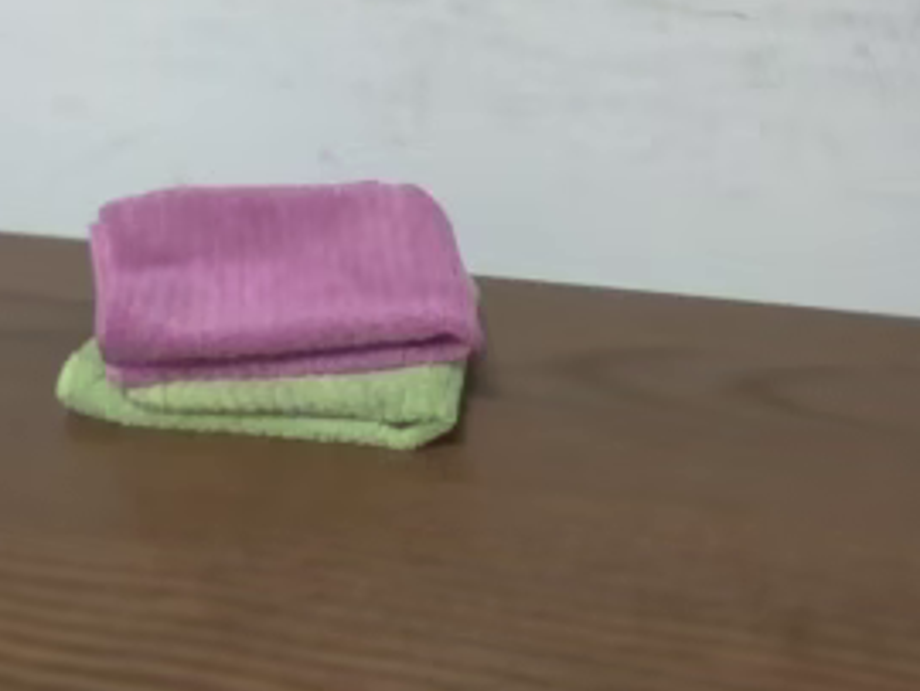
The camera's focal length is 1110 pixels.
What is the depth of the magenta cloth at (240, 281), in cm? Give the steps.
Actual size ~ 15.1 cm
Endpoints: (96, 291), (460, 267)
Apparent size = sqrt((460 - 96)**2 + (291 - 267)**2) = 365 px
Depth = focal length * actual size / apparent size = 1110 * 15.1 / 365 = 45.9 cm
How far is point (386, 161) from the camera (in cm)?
63.2
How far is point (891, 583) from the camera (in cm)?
40.5
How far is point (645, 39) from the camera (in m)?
0.586
